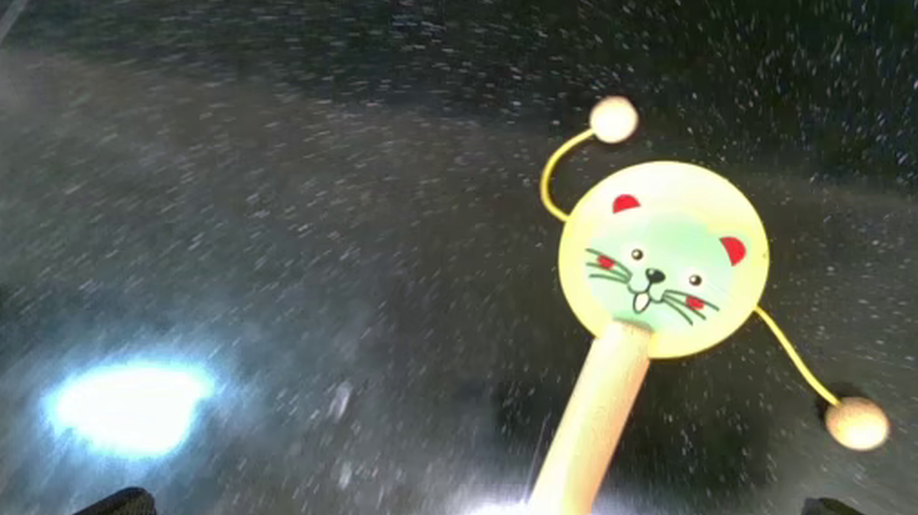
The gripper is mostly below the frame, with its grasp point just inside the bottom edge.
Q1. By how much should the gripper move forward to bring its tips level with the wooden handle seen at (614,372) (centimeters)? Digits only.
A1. 5.0

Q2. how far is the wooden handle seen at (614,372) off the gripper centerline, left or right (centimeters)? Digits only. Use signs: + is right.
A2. 4.1

